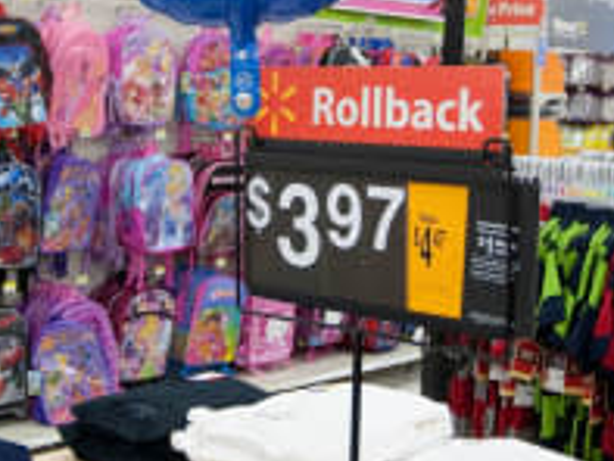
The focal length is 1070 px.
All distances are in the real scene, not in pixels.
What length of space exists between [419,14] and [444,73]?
13.9 feet

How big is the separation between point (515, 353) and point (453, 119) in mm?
1816

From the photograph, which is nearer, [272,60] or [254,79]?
[254,79]

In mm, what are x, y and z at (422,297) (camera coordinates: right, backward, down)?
(138, -1341, 79)

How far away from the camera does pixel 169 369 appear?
483 cm

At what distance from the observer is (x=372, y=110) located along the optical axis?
1.36 meters

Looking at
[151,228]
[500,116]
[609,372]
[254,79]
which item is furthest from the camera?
[151,228]

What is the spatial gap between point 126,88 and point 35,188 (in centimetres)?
59

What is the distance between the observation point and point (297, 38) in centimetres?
502

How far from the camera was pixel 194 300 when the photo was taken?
4686 mm

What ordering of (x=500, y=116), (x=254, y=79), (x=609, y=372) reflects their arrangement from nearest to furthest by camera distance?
1. (x=500, y=116)
2. (x=254, y=79)
3. (x=609, y=372)

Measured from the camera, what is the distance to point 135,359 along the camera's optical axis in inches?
179

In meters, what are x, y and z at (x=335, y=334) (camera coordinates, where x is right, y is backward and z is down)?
(0.12, -5.22, 0.49)

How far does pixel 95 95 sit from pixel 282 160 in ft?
9.36

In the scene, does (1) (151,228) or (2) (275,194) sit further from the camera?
(1) (151,228)

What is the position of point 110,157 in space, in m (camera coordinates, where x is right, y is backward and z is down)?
(-0.83, -4.46, -0.31)

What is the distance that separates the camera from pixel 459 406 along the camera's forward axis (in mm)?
3173

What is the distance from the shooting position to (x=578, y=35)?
4.60 metres

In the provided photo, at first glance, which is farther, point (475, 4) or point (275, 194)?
point (475, 4)

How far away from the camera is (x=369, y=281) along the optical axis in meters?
1.39

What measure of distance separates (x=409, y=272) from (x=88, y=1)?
3410 millimetres

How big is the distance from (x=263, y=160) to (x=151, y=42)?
3.01 metres

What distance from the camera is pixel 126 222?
14.2 feet
